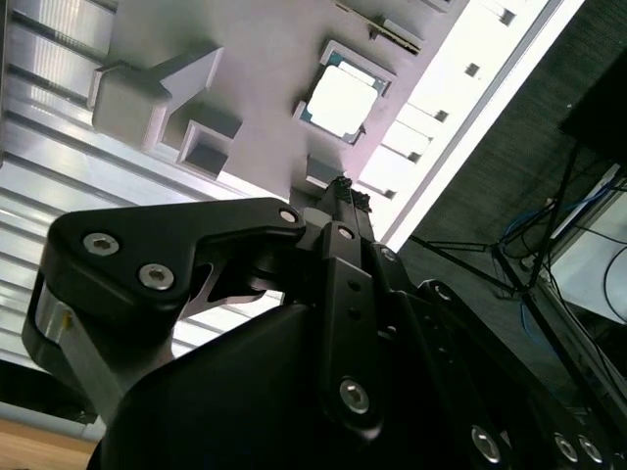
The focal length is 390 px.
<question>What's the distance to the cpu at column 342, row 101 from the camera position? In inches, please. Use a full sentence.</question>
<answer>From the lens, the cpu at column 342, row 101 is about 11.4 in away.</answer>
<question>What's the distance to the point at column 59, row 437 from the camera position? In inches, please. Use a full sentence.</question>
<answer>From the lens, the point at column 59, row 437 is about 32.2 in away.</answer>
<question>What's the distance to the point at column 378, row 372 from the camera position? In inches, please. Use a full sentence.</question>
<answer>From the lens, the point at column 378, row 372 is about 2.8 in away.</answer>
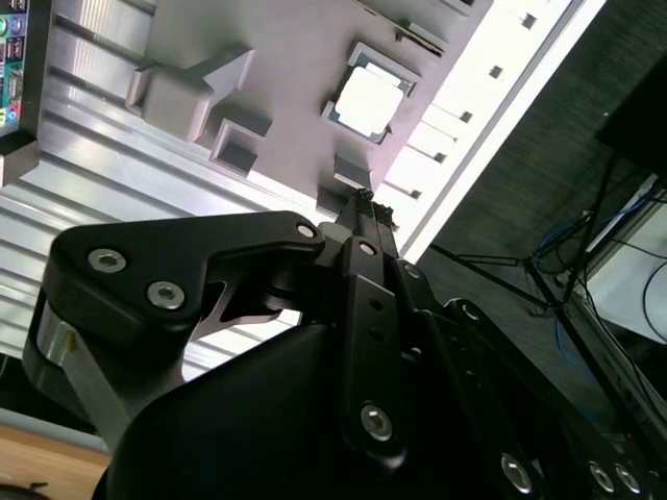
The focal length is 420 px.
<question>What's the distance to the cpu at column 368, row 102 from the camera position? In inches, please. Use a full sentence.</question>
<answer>From the lens, the cpu at column 368, row 102 is about 12.6 in away.</answer>
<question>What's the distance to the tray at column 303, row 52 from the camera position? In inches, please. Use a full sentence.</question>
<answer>From the lens, the tray at column 303, row 52 is about 12.4 in away.</answer>
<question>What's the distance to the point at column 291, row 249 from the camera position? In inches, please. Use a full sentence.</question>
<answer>From the lens, the point at column 291, row 249 is about 4.2 in away.</answer>
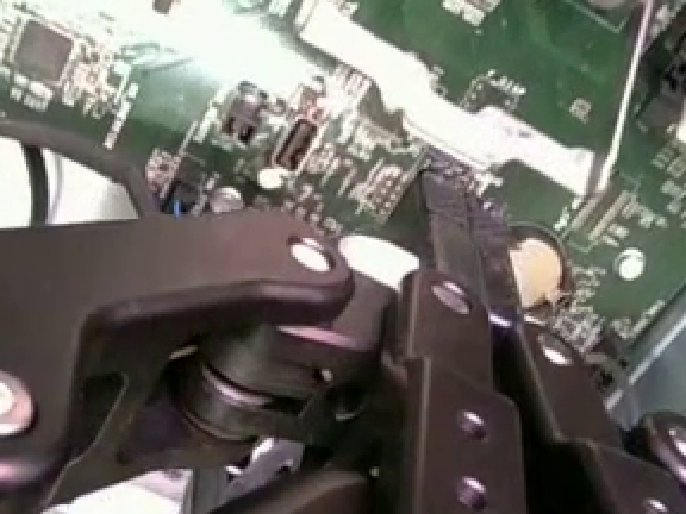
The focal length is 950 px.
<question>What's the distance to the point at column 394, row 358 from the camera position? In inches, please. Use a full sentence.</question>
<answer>From the lens, the point at column 394, row 358 is about 4.2 in away.</answer>
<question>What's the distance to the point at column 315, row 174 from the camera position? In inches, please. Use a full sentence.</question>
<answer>From the lens, the point at column 315, row 174 is about 8.9 in away.</answer>
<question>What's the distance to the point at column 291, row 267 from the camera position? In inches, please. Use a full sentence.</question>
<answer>From the lens, the point at column 291, row 267 is about 4.3 in away.</answer>
